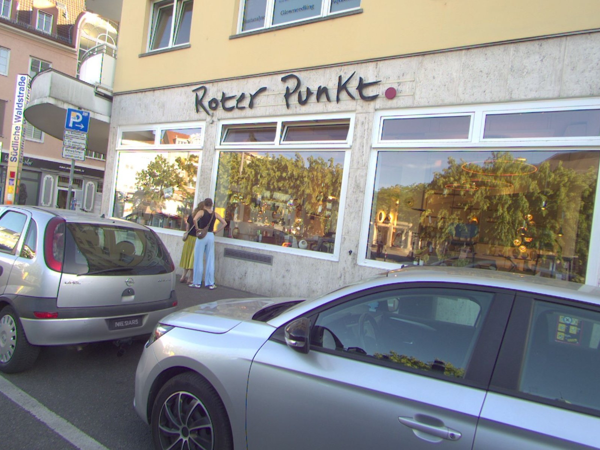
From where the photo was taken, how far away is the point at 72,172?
24585mm

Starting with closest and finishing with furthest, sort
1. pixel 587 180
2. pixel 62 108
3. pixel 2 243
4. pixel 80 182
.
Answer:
pixel 2 243 < pixel 587 180 < pixel 62 108 < pixel 80 182

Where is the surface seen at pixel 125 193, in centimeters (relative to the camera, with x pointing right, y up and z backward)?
(-469, 81, -987)

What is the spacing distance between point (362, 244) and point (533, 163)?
3123 mm

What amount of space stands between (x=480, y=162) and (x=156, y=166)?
29.1ft

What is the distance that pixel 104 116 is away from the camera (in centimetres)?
1015

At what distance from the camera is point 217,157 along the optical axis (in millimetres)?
8256

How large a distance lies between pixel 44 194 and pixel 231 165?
21194 mm

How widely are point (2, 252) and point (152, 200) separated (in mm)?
6108

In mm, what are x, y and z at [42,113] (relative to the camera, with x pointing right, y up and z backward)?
(-7006, 2925, -10010)

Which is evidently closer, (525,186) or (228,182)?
(228,182)

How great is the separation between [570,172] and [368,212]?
5.91 metres

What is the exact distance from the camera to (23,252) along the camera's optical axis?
3.30 metres

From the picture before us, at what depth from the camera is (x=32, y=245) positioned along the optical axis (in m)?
3.27

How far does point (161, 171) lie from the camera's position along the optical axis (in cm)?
1141

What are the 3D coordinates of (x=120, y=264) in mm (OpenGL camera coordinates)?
(-1762, -369, -3587)

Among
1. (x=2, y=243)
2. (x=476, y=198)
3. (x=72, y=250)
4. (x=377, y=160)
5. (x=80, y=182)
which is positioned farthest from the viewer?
(x=80, y=182)

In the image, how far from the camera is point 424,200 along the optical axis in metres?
11.5

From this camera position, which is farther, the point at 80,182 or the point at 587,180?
the point at 80,182

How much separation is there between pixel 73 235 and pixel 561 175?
12194 mm

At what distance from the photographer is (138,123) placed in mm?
9576

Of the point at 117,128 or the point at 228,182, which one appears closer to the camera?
the point at 228,182

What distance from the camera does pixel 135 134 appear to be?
10.6 metres
